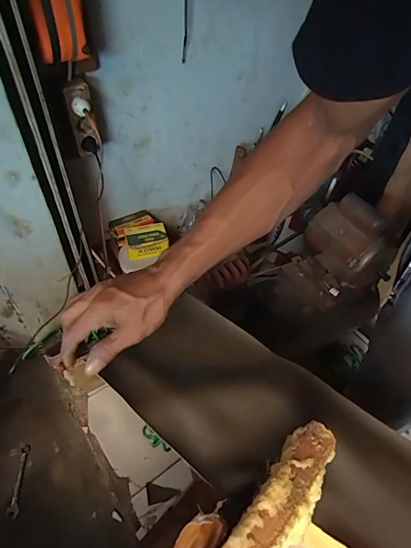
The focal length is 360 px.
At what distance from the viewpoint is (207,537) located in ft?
0.943

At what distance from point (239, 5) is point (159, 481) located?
3.912 feet

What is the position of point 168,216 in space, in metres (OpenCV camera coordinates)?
(-0.120, -0.190, 1.184)

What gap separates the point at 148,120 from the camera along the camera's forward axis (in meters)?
0.925

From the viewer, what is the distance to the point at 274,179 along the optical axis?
14.87 inches

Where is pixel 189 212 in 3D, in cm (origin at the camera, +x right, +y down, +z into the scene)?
(-5.3, -20.4, 119.8)

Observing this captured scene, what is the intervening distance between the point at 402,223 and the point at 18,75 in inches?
35.72

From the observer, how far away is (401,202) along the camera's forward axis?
93.6cm

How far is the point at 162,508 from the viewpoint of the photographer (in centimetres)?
87.8

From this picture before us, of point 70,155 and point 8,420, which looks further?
point 8,420

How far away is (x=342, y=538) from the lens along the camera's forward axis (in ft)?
1.021

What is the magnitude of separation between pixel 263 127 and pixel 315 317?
25.80 inches

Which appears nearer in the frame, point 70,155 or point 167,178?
point 70,155

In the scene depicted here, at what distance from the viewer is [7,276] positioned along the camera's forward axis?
0.811m

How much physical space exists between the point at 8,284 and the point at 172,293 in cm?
60.3

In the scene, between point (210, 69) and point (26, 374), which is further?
point (26, 374)

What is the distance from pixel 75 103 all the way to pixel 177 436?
0.662m

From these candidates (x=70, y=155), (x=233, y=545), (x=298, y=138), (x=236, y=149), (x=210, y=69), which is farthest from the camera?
(x=236, y=149)

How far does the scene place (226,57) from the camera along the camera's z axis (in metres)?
0.961

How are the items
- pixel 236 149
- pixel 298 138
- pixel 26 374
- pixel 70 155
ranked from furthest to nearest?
pixel 236 149 > pixel 26 374 > pixel 70 155 > pixel 298 138

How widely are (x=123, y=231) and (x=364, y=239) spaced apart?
0.632 meters

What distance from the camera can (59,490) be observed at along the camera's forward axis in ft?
2.999

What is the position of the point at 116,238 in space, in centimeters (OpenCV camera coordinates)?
(-25.6, -10.4, 104.1)
